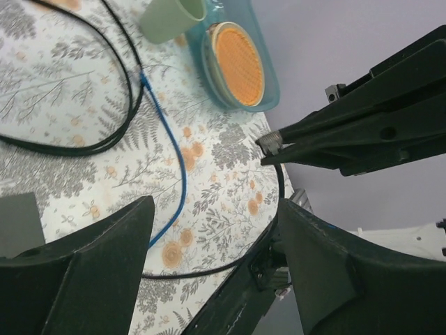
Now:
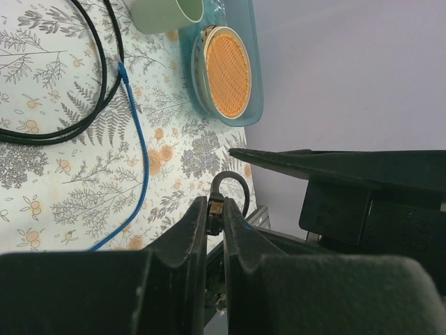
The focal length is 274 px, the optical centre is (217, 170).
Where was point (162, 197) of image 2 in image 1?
[202, 190]
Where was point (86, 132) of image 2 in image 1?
[123, 140]
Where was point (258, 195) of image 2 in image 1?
[292, 178]
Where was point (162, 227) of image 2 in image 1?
[207, 218]
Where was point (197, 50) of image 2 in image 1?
[206, 49]
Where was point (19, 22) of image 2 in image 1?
[53, 54]
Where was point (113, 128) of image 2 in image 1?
[146, 133]
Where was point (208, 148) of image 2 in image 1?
[234, 139]
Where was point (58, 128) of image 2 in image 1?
[99, 139]
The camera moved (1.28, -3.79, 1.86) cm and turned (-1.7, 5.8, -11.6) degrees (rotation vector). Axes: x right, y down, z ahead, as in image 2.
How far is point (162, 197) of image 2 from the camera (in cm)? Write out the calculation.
Match in image 1: (202, 190)
Lens distortion: small
With the camera's turn undone = (202, 190) rotated by (1.7, -5.8, 11.6) degrees = (171, 176)
Disparity in y = 176 - 197 = -21 px
Pixels from centre = 176 - 170 = 6 px
Depth = (focal length × move down - pixels from centre × move ahead) / disparity = (274 × (-3.79) - 6 × 1.86) / (-21) = (-1038.46 - 11.16) / (-21) = -1049.62 / (-21) = 50.0 cm
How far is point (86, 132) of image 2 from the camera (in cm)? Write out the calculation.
Match in image 1: (123, 140)
Lens distortion: small
With the camera's turn undone = (123, 140) rotated by (1.7, -5.8, 11.6) degrees = (100, 108)
Disparity in y = 108 - 132 = -24 px
Pixels from centre = 108 - 170 = -62 px
Depth = (focal length × move down - pixels from centre × move ahead) / disparity = (274 × (-3.79) - (-62) × 1.86) / (-24) = (-1038.46 - (-115.32)) / (-24) = -923.14 / (-24) = 38.5 cm
